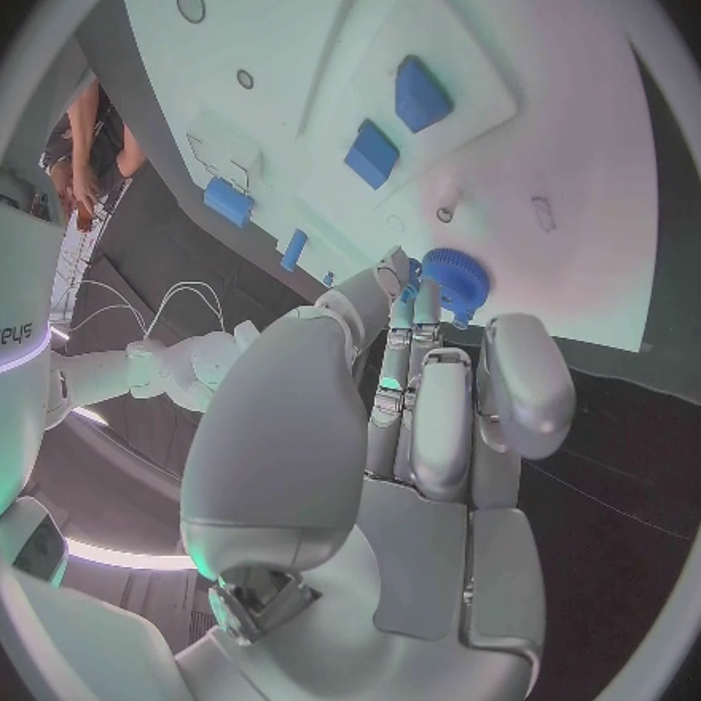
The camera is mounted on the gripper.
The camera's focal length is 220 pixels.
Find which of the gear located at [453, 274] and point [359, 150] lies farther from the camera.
the gear located at [453, 274]
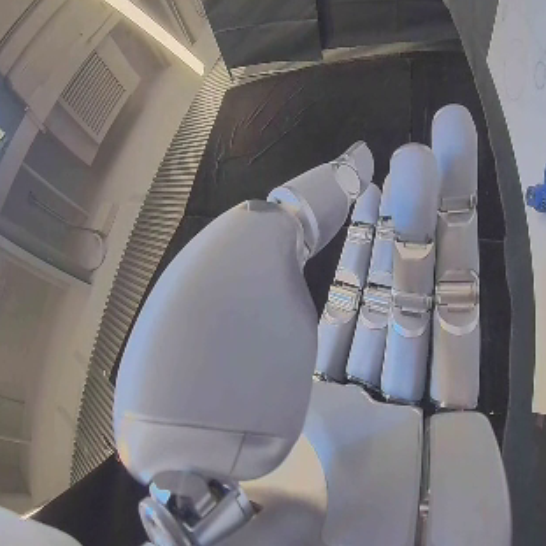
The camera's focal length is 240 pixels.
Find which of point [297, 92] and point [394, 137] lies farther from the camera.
point [297, 92]
